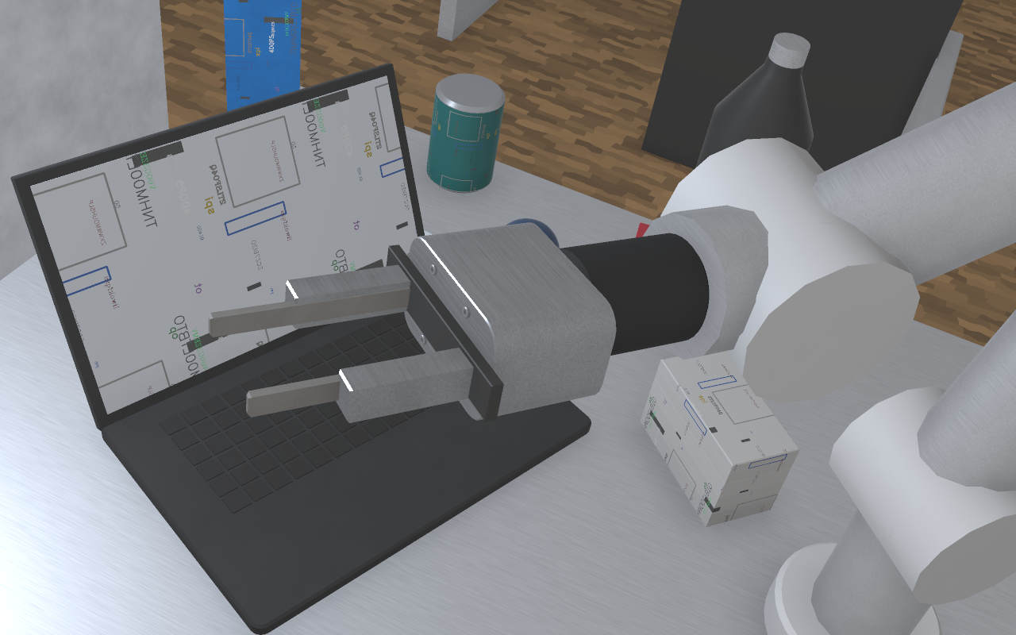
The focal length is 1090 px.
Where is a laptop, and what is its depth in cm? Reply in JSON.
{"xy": [186, 388], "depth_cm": 91.2}
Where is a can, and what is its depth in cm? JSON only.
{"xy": [464, 132], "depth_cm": 113.8}
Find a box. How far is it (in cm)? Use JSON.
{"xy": [717, 437], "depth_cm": 86.9}
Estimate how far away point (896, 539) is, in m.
0.69
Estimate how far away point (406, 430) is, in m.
0.92
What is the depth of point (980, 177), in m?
0.53
